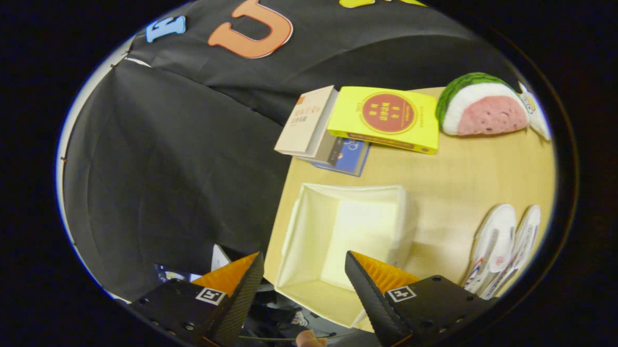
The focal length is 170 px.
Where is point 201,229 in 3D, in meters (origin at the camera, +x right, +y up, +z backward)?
(-0.618, -0.362, -0.766)

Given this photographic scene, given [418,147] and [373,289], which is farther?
[418,147]

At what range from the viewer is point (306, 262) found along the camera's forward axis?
0.330 m

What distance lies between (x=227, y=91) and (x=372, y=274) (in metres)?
0.996

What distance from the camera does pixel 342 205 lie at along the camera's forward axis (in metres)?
0.417

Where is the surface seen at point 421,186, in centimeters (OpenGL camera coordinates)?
(24.8, -2.8, -31.0)

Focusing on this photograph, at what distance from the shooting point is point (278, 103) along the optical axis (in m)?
0.778

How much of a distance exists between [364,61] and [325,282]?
0.770 meters

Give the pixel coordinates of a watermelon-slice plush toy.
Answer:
[483, 108]

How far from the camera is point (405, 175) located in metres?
0.349

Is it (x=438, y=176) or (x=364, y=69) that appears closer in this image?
(x=438, y=176)

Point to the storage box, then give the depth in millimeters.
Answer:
(303,240), 322 millimeters

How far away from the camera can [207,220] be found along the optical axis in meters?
0.789

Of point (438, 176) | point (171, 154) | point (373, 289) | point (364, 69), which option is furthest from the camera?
point (171, 154)

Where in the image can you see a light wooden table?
(459, 188)

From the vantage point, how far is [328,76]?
541mm

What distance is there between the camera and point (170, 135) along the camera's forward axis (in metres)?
0.629

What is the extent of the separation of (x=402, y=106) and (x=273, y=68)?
528 millimetres

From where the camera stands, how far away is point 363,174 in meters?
0.428

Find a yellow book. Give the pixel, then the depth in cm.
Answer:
(386,118), 34.7 cm

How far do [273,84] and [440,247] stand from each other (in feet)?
2.835
